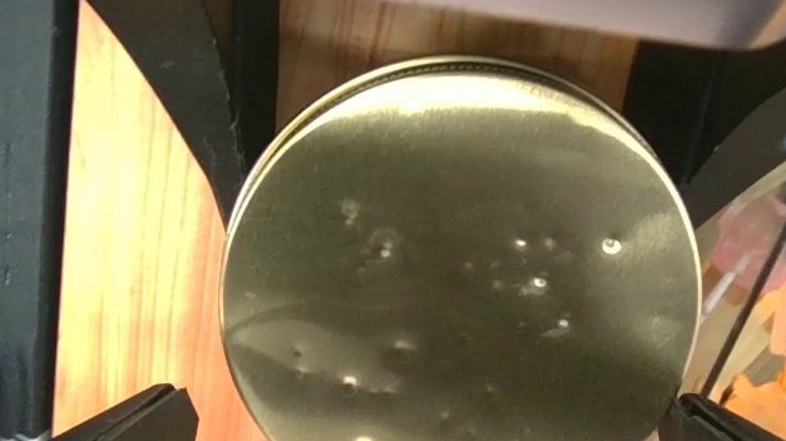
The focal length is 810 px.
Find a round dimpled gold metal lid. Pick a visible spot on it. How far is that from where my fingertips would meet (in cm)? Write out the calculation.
Where the fingertips would meet: pixel (423, 413), depth ~ 14.9 cm
Round dimpled gold metal lid: pixel (456, 288), depth ~ 13.4 cm
Forward = object depth - fingertip depth = 13.4 - 14.9 = -1.5 cm
Right of the fingertips ~ 0.6 cm
Down from the fingertips ~ -2.2 cm
Distance = sqrt(forward**2 + right**2 + down**2) = sqrt((-1.5)**2 + 0.6**2 + (-2.2)**2) = 2.7 cm
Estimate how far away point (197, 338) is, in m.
0.208
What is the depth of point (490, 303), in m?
0.135
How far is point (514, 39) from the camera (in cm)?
19.1
